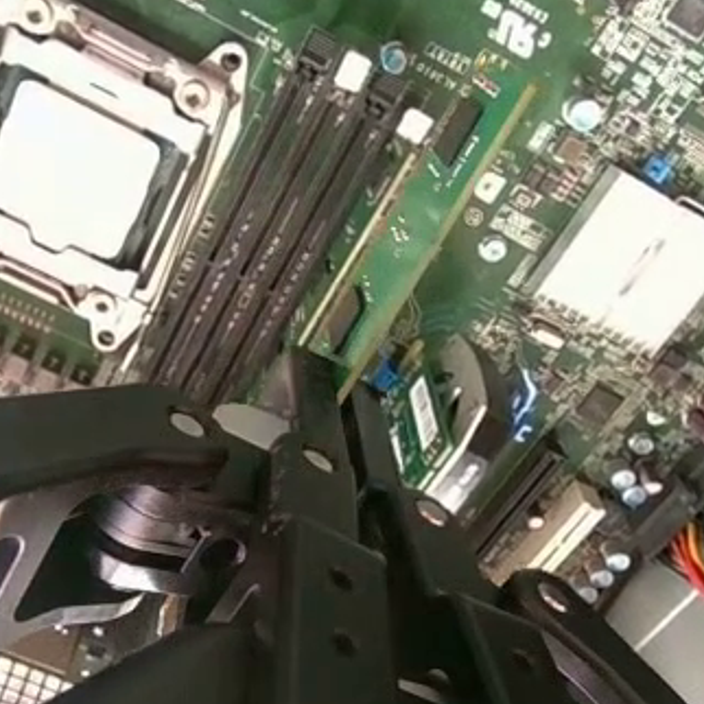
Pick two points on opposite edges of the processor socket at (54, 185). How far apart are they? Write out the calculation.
Real span ~ 8.3 cm
Endpoints: (9, 282), (127, 31)
Span in the image = sqrt((127 - 9)**2 + (282 - 31)**2) = 277 px
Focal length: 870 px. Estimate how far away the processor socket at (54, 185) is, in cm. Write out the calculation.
Depth = focal length * real span / span in the image = 870 * 8.3 / 277 = 26.1 cm
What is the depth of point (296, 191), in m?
0.253
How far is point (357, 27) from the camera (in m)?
0.231
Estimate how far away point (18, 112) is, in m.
0.241
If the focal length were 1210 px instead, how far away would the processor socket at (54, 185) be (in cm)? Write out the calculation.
Depth = focal length * real span / span in the image = 1210 * 8.3 / 277 = 36.3 cm
